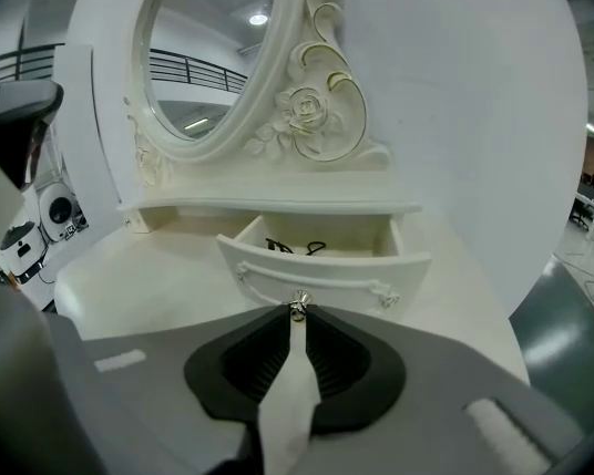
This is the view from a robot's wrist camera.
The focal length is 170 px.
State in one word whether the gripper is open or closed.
Closed
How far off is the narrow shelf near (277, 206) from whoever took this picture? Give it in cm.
16.7 cm
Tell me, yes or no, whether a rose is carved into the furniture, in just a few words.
Yes, beside the mirror.
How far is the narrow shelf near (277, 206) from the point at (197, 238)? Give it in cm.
22.1 cm
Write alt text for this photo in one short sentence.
A robot gripper reaches toward the open drawer of an ornate white vanity with a mirror.
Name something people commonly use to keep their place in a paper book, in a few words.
A bookmark
